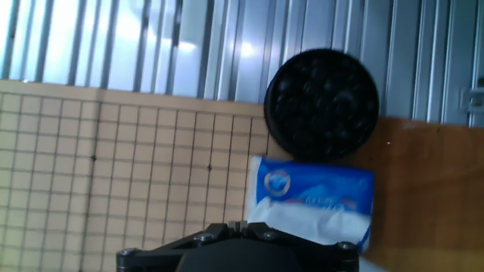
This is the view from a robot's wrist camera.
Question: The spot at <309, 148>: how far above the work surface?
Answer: 1.7 in

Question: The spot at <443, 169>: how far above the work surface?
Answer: 0.0 in

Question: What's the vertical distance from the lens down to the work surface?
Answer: 17.1 in

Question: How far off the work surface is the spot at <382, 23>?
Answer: 0.0 in

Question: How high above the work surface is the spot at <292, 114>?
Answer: 1.7 in

